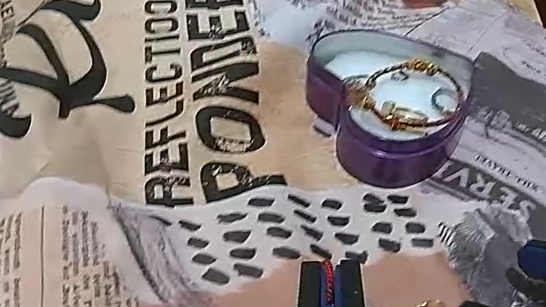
If the newspaper-print cloth near (91,173) were pushed to the right in the image, would it end up nearer the photo's centre? yes
If every pixel's x were replaced by width minus x, which side would the newspaper-print cloth near (91,173) land on, left or right? right
